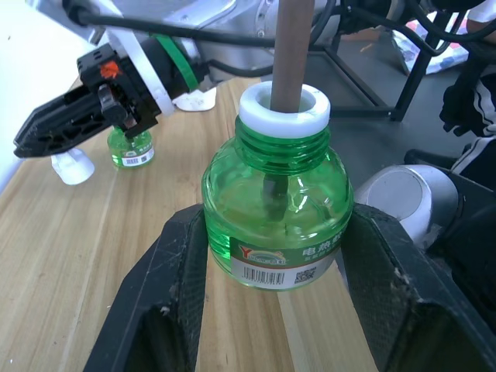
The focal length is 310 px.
### Looking at this photo, what's the depth of the bottle? I need it in cm.
Around 7.6 centimeters.

### I'm curious how long the bottle is. I need it in cm.
Roughly 5.7 centimeters.

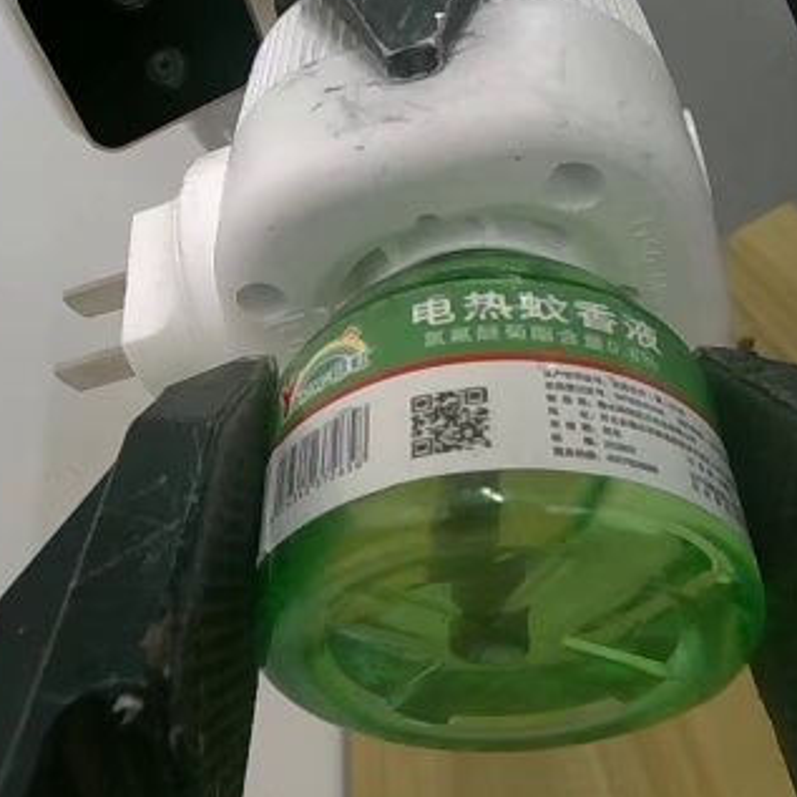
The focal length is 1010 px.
### Looking at this photo, what's the depth of the green liquid bottle? I need it in cm.
Around 6.9 centimeters.

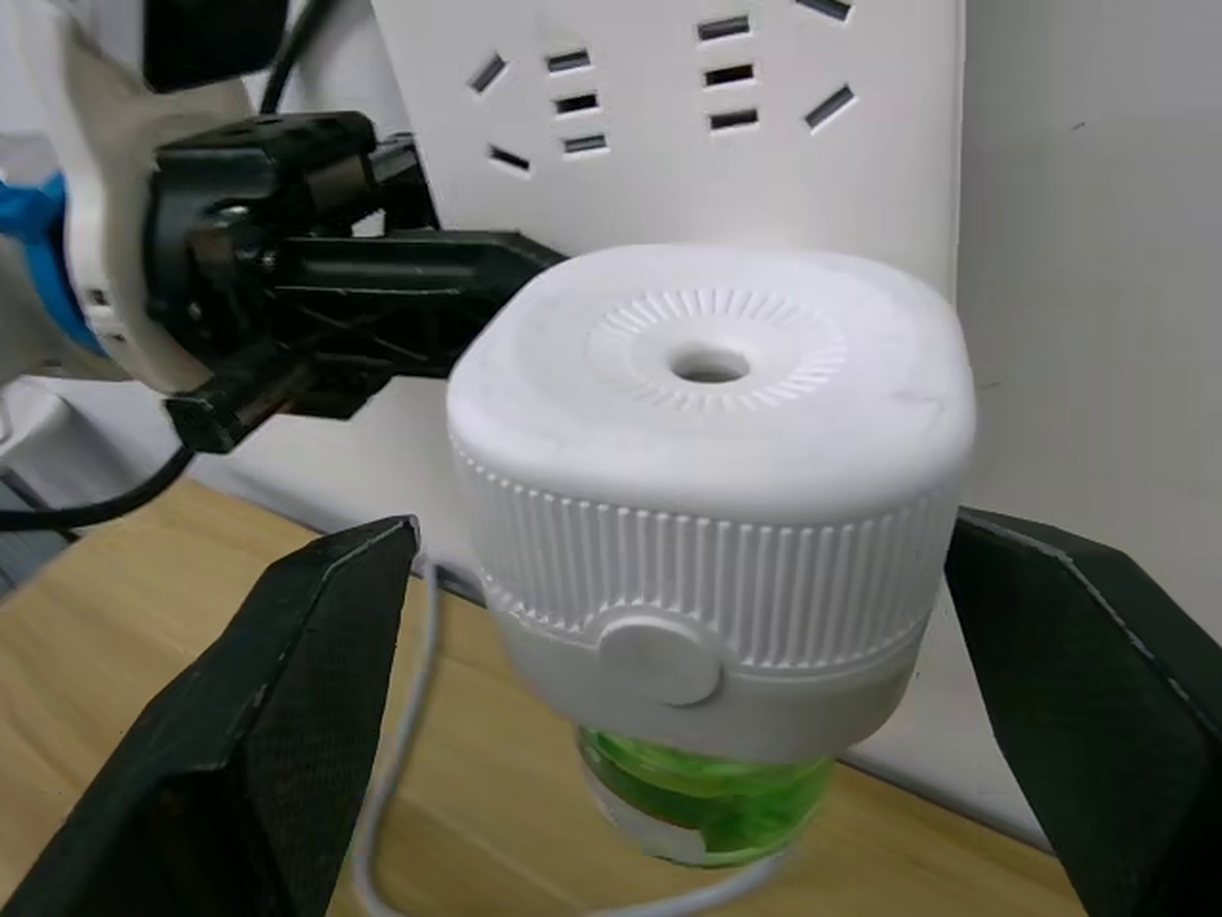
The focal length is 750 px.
### Looking at this photo, what's the depth of the heater? I need it in cm.
Around 6.7 centimeters.

